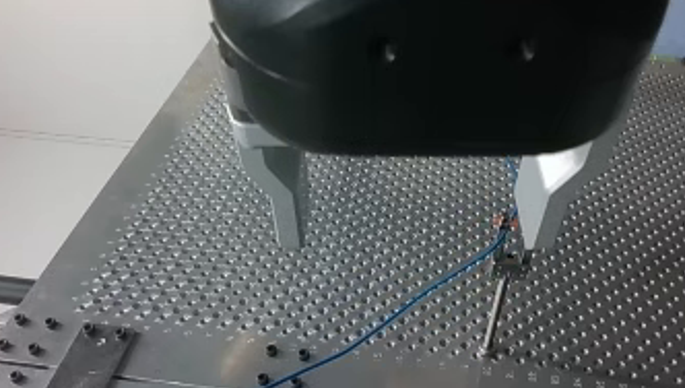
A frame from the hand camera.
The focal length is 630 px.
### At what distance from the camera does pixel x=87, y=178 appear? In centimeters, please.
It's roughly 186.6cm from the lens.

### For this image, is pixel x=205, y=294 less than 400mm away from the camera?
no

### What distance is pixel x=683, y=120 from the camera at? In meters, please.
It's 0.876m away.

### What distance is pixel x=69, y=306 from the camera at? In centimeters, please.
Approximately 62.2cm.

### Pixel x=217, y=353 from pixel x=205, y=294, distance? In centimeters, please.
That's roughly 7.6cm.

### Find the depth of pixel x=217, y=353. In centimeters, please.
Roughly 57.8cm from the viewpoint.

